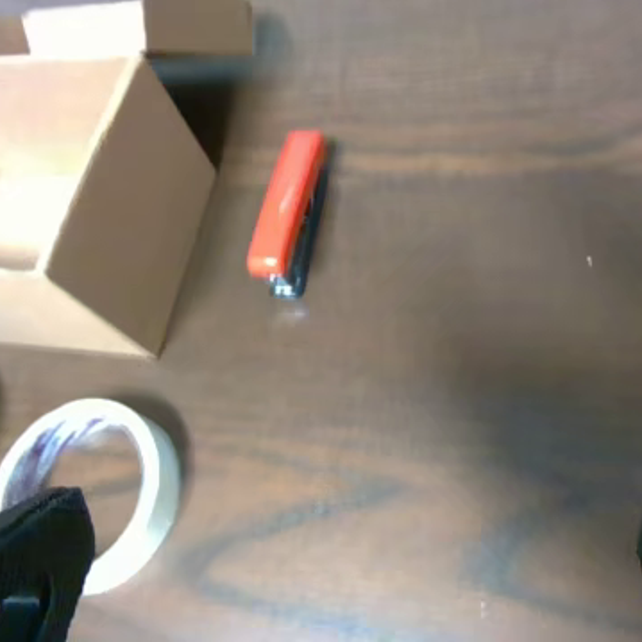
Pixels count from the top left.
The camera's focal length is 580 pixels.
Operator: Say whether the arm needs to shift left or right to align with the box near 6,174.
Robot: left
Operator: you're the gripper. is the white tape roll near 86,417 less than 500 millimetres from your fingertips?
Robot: yes
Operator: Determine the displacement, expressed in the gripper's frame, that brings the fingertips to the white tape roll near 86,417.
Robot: left 14.7 centimetres, down 10.5 centimetres and forward 18.4 centimetres
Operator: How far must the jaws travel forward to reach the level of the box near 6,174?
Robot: 35.4 centimetres
